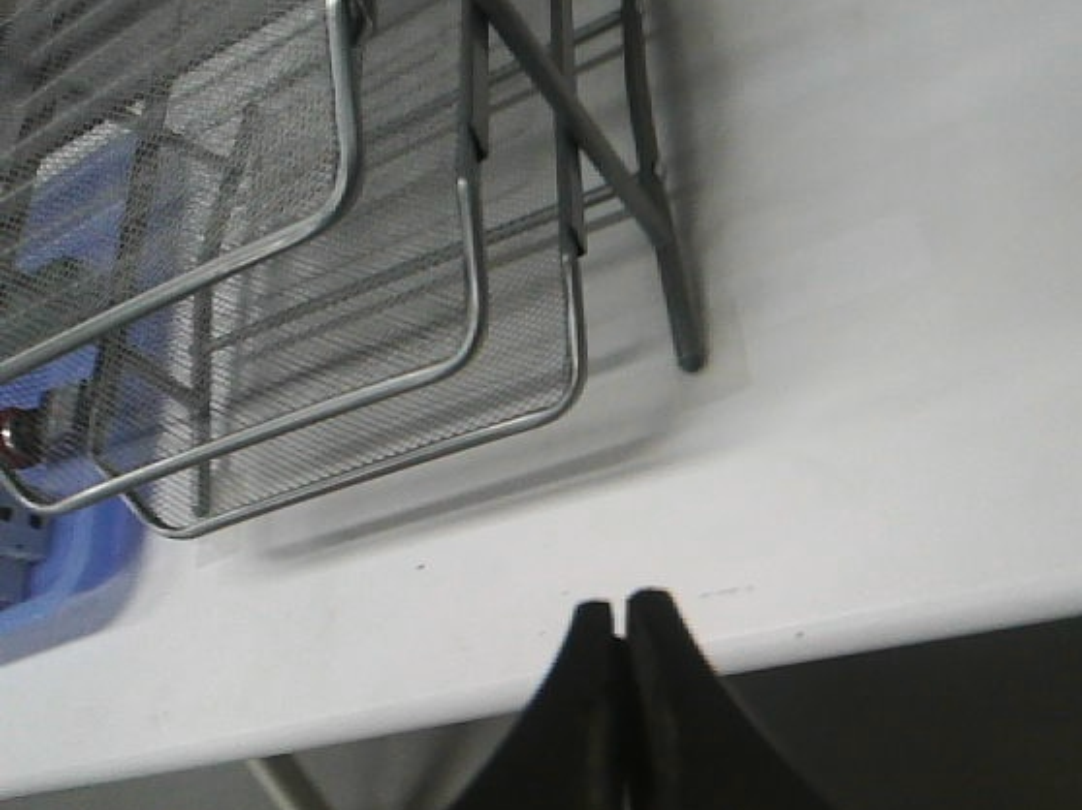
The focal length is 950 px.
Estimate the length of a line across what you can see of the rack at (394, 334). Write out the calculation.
Actual size ≈ 17.3 cm
Opposite edges: (251, 10), (398, 466)
Apparent size = √((398 - 251)² + (466 - 10)²) = 479 px
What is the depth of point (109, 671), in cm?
49.6
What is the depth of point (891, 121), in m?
0.380
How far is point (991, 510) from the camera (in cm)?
30.6
